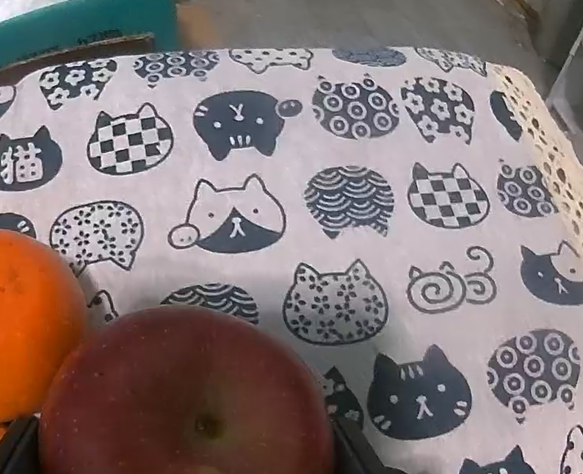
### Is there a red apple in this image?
Yes.

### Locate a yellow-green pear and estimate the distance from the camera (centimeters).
Yellow-green pear not found.

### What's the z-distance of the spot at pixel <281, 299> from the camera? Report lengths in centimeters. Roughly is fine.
18

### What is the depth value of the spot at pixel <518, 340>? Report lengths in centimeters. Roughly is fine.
17

